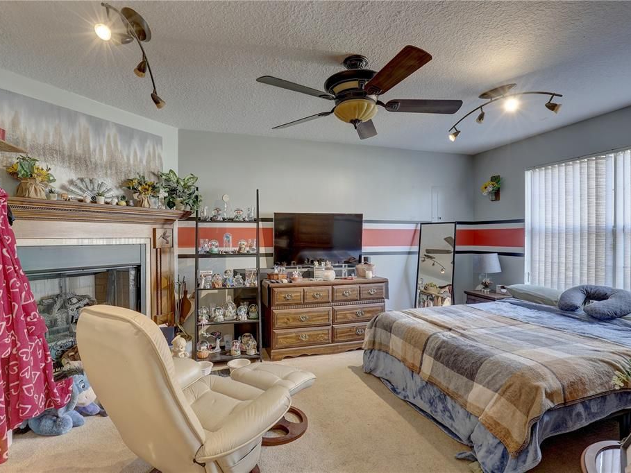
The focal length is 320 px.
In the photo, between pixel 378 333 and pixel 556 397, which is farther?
pixel 378 333

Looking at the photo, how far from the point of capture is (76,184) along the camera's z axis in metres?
2.88

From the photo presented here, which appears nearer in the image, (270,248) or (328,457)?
(328,457)

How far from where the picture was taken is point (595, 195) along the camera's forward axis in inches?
140

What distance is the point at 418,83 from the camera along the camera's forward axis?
2685 millimetres

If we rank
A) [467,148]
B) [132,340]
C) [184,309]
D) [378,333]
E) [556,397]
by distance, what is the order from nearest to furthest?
1. [132,340]
2. [556,397]
3. [378,333]
4. [184,309]
5. [467,148]

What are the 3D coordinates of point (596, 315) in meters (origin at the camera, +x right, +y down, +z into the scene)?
(2.45, 0.69, 2.82)

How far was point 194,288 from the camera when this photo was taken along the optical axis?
3.84 m

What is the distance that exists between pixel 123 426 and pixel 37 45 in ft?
8.01

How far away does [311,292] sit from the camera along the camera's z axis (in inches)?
147

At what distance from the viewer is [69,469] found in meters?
1.85

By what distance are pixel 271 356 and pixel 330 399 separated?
42.5 inches

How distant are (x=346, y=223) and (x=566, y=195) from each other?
264 cm

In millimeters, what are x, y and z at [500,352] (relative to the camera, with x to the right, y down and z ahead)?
(1178, 743, 2060)

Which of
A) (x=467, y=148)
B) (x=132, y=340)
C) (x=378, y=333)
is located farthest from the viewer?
(x=467, y=148)

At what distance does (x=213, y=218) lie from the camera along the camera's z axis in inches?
140

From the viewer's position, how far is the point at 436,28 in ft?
6.54

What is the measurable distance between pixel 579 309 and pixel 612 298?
0.87 feet

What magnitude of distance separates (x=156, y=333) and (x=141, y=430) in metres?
0.49

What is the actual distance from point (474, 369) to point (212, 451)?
5.24 ft

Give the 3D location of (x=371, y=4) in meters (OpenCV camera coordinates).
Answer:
(0.31, -1.28, 1.77)

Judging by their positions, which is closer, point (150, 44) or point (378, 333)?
point (150, 44)

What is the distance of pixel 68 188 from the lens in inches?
112
